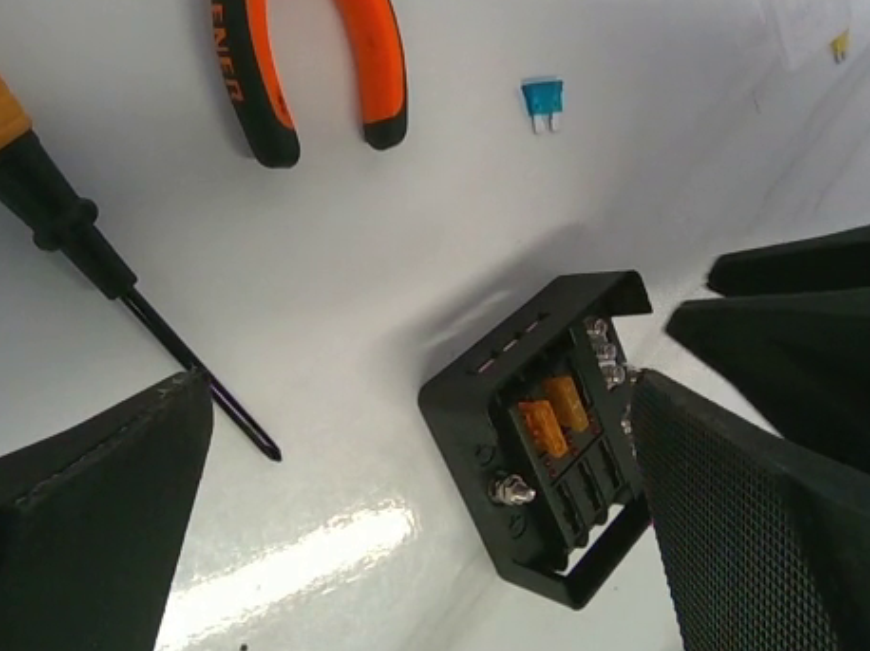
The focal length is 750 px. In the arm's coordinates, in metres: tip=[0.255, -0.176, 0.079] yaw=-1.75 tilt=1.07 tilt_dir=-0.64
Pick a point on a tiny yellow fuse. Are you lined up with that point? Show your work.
Tiny yellow fuse: at (540, 418)
Where the gripper would land if lowered straight down: (235, 360)
Gap right in the image: about 0.087 m
Gap up in the image: about -0.021 m
Image right, in the arm's axes = (cos(yaw), sin(yaw)) = (cos(-1.75), sin(-1.75)) = (-0.178, -0.984)
Image up, in the arm's axes = (-sin(yaw), cos(yaw)) = (0.984, -0.178)
Move = gap right * image right + gap up * image up = 0.087 * (-0.178, -0.984) + (-0.021) * (0.984, -0.178) = (-0.036, -0.082) m
Goal = tip + move = (0.255, -0.176) + (-0.036, -0.082) = (0.219, -0.258) m
Length of the move = sqrt((-0.036)^2 + (-0.082)^2) = 0.090 m
Lined up (within 0.02 m)? 0.090 >= 0.02, so no
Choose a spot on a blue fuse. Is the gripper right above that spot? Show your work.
Blue fuse: at (544, 92)
Where the gripper would land if lowered straight down: (235, 360)
Gap right in the image: about 0.121 m
Gap up in the image: about 0.095 m
Image right, in the arm's axes = (cos(yaw), sin(yaw)) = (cos(-1.75), sin(-1.75)) = (-0.178, -0.984)
Image up, in the arm's axes = (-sin(yaw), cos(yaw)) = (0.984, -0.178)
Move = gap right * image right + gap up * image up = 0.121 * (-0.178, -0.984) + 0.095 * (0.984, -0.178) = (0.072, -0.136) m
Goal = tip + move = (0.255, -0.176) + (0.072, -0.136) = (0.327, -0.312) m
Length of the move = sqrt(0.072^2 + (-0.136)^2) = 0.154 m
Lined up (within 0.02 m)? 0.154 >= 0.02, so no
